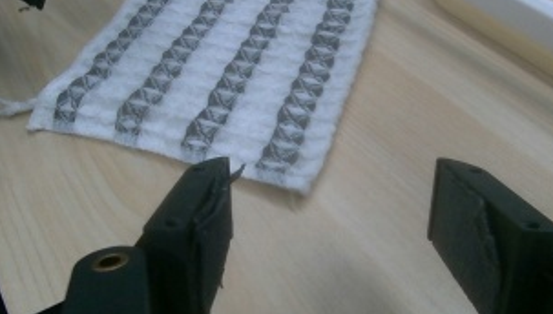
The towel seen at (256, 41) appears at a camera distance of 20.1cm.
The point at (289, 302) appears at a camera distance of 13.2cm.
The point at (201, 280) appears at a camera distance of 7.3cm.
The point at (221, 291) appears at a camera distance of 13.6cm.
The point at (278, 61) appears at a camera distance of 19.2cm.
